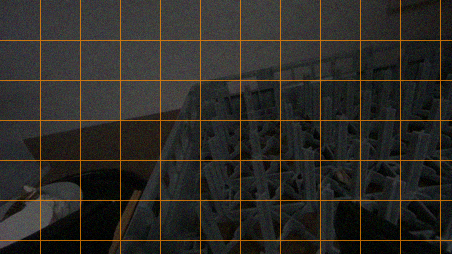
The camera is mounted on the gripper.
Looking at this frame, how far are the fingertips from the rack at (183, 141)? 24.7 centimeters
